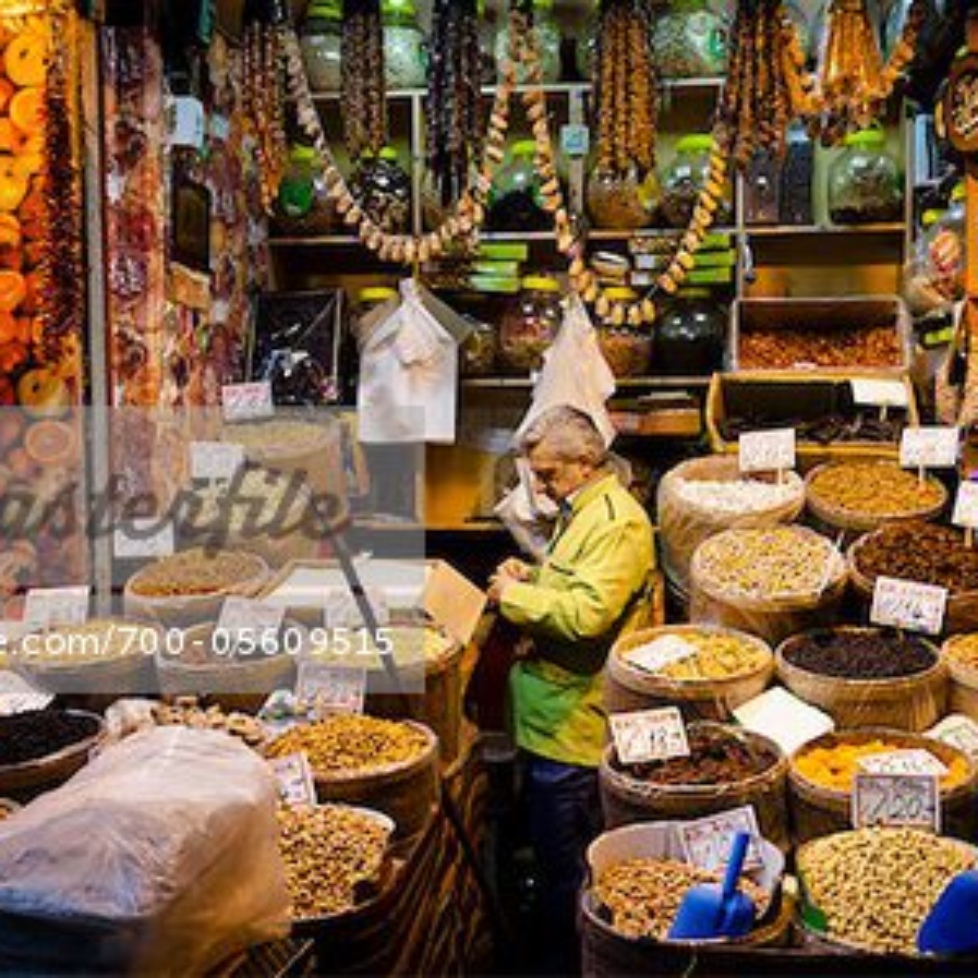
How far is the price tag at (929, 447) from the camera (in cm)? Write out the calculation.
Opposite edges: (899, 447), (961, 447)
True size ~ 17.9 cm
Apparent size = 961 - 899 = 62 px
Focal length ~ 1320 px
Distance from the camera = focal length * true size / apparent size = 1320 * 17.9 / 62 = 381.1 cm
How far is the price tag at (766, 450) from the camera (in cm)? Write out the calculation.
Opposite edges: (737, 450), (795, 450)
True size ~ 17.7 cm
Apparent size = 795 - 737 = 58 px
Distance from the camera = focal length * true size / apparent size = 1320 * 17.7 / 58 = 402.8 cm
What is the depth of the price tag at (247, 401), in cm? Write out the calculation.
Opposite edges: (220, 401), (273, 401)
True size ~ 18.9 cm
Apparent size = 273 - 220 = 53 px
Distance from the camera = focal length * true size / apparent size = 1320 * 18.9 / 53 = 470.7 cm
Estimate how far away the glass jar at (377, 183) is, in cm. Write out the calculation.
Opposite edges: (386, 146), (386, 229)
True size ~ 34.0 cm
Apparent size = 229 - 146 = 83 px
Distance from the camera = focal length * true size / apparent size = 1320 * 34.0 / 83 = 540.7 cm
